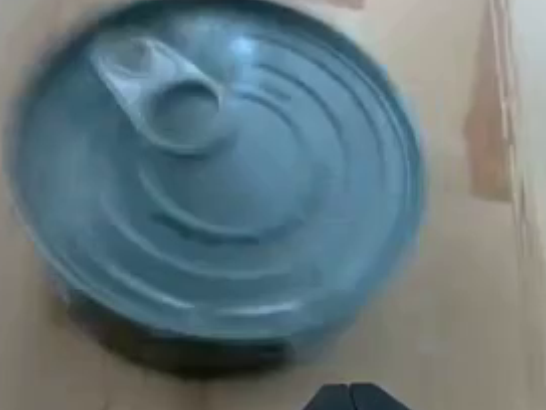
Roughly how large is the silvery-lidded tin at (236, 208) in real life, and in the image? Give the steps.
Physical size ≈ 8.8 cm
Edge pixels: (133, 2), (306, 349)
Size in pixels = √((306 − 133)² + (349 − 2)²) = 388 px
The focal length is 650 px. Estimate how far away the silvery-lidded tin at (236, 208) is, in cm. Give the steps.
Depth = focal length × physical size / size in pixels = 650 × 8.8 / 388 = 14.7 cm
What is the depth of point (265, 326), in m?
0.132
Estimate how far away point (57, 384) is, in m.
0.142
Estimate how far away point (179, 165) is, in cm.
13.6
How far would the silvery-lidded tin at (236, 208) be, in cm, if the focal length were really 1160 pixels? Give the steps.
Depth = focal length × physical size / size in pixels = 1160 × 8.8 / 388 = 26.3 cm
